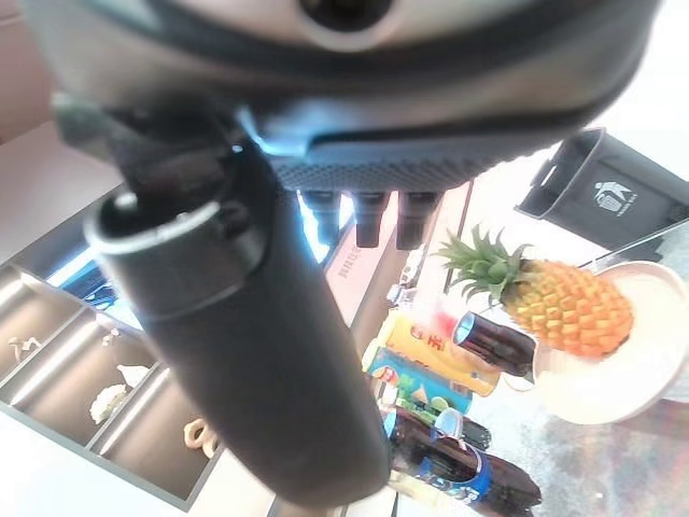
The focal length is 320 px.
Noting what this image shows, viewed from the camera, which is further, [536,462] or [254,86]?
[536,462]

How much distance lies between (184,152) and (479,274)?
357 millimetres

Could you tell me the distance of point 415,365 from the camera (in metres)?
0.56

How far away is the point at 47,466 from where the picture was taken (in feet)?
3.41

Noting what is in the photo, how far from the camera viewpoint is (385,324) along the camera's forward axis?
0.55 metres

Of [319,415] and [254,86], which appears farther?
[319,415]

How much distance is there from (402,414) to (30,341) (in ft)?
4.76

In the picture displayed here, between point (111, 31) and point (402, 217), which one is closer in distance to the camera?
point (111, 31)

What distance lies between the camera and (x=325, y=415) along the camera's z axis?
7.0 cm

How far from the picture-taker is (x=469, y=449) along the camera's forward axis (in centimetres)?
36.2

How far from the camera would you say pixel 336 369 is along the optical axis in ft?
0.23

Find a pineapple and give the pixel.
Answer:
(560, 302)

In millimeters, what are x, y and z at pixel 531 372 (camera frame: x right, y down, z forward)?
(244, 138, 427)

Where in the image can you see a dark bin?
(614, 189)

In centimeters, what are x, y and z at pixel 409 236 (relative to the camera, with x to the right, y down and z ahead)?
(2.8, -1.4, 14.2)

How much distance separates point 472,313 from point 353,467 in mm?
438

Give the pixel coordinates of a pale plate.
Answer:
[635, 377]

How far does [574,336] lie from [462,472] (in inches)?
7.14

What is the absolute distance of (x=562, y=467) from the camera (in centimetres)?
35.9

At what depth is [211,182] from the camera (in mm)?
53
